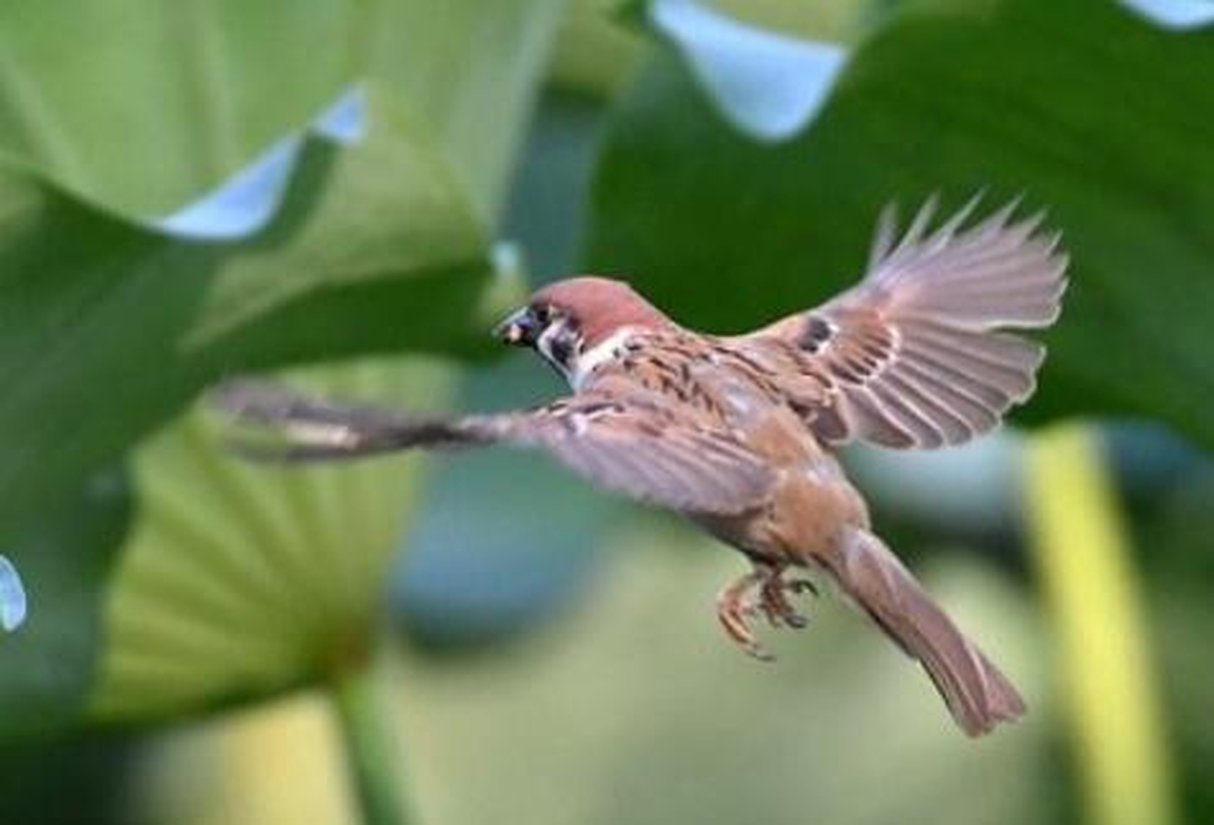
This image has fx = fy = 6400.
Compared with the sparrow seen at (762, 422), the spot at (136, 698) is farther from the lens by twenty-two centimetres.
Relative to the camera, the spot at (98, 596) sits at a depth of one hundred thirty-one centimetres.
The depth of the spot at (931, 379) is one hundred fifteen centimetres.
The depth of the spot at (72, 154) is one hundred twenty-four centimetres.
